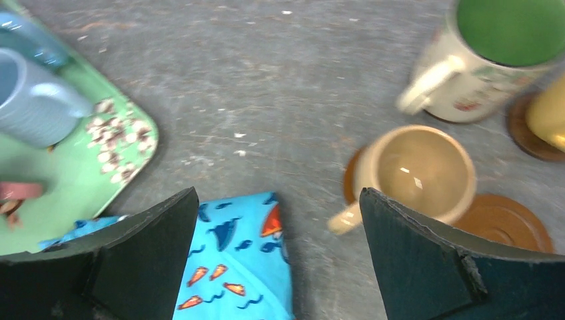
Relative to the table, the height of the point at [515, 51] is 7.5 cm.
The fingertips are 19.4 cm off the table.
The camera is 34.2 cm above the table.
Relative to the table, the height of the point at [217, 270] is 4.4 cm.
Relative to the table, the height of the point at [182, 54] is 0.0 cm.
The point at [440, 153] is 8.1 cm above the table.
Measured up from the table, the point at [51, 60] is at 3.8 cm.
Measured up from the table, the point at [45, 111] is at 5.3 cm.
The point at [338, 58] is 0.0 cm above the table.
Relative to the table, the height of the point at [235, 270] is 4.8 cm.
